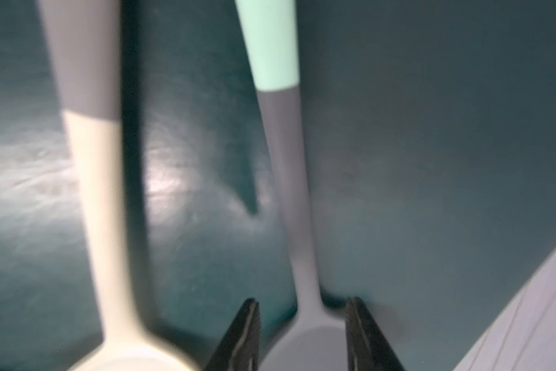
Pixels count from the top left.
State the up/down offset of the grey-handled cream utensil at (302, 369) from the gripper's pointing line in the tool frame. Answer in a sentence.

According to the wrist camera, the grey-handled cream utensil at (302, 369) sits relative to the claw's center line at 9.2 cm down.

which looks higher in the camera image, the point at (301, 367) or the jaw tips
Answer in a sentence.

In the camera image, the jaw tips appear higher than the point at (301, 367).

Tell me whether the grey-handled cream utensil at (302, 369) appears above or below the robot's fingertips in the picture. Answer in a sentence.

The grey-handled cream utensil at (302, 369) appears below the robot's fingertips in the picture.

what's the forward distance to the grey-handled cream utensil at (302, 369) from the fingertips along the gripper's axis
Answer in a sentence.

Only counting the approach direction, the grey-handled cream utensil at (302, 369) is forward of the fingertip plane by 3.1 cm.

